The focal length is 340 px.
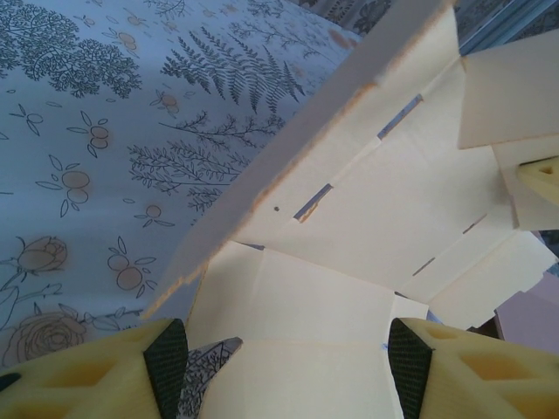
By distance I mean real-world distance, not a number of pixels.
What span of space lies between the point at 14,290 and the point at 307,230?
12.8 centimetres

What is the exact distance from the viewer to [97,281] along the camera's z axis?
0.537 feet

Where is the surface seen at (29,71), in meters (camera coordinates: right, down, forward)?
(-0.147, -0.081, 0.196)

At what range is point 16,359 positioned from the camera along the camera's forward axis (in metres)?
0.134

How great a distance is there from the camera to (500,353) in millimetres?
69

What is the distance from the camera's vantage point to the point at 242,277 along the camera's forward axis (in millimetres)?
137

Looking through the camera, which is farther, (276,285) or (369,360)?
(369,360)

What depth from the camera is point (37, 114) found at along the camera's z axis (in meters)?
0.187

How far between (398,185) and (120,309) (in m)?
0.145

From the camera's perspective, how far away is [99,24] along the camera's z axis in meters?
0.244

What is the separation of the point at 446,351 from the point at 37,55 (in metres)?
0.258

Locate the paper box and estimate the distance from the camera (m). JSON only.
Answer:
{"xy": [349, 218], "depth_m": 0.158}

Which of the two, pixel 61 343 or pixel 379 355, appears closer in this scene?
pixel 61 343

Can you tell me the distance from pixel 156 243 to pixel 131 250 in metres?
0.014

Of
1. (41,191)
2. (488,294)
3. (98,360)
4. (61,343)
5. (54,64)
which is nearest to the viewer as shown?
(98,360)

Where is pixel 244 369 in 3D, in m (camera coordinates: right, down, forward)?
(-0.017, 0.072, 0.152)

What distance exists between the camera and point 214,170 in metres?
0.240

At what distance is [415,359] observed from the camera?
0.078 meters
